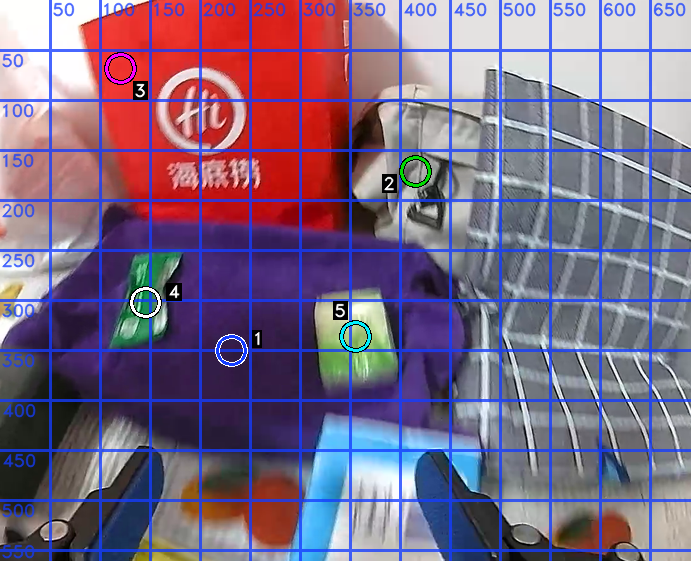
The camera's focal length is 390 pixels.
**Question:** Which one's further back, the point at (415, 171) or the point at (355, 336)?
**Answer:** The point at (415, 171)

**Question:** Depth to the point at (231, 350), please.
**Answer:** Around 29.7 centimetres

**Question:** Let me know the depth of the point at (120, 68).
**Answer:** Around 27.9 centimetres

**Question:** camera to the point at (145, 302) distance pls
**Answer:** Around 32.7 centimetres

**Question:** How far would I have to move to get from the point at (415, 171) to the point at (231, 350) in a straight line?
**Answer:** Around 22.5 centimetres

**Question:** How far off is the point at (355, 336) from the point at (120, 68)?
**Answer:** Around 32.0 centimetres

